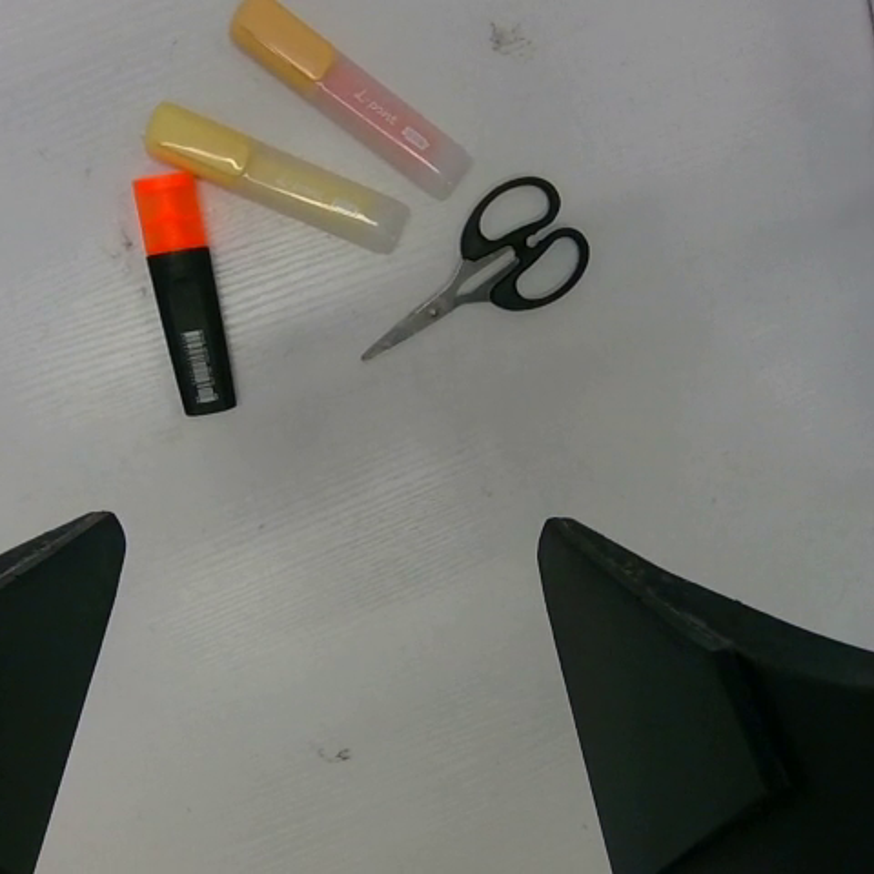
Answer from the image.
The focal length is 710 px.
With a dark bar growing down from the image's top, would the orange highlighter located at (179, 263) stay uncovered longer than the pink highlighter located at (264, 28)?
yes
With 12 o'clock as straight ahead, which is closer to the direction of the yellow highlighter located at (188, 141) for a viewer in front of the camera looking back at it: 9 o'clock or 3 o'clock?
3 o'clock
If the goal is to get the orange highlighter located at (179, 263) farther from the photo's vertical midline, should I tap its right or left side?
right
